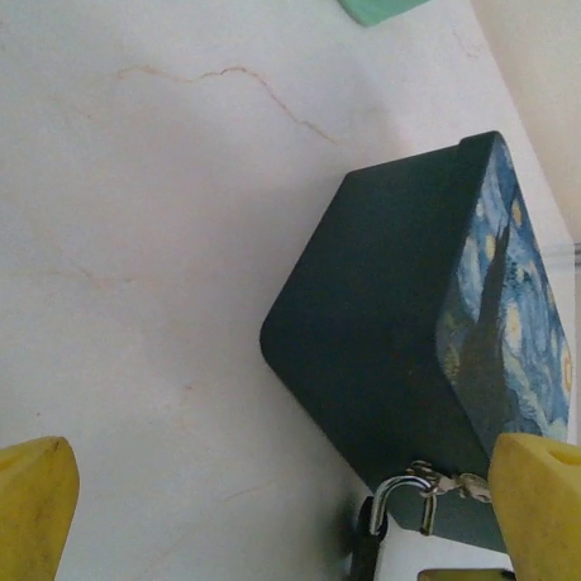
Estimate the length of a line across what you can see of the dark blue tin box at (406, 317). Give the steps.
Actual size: about 19.2 cm
Edges: (362, 170), (474, 546)
Apparent size = sqrt((474 - 362)^2 + (546 - 170)^2) = 392 px
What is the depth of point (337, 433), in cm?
21.6
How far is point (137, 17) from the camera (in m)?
0.166
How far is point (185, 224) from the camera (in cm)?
17.5
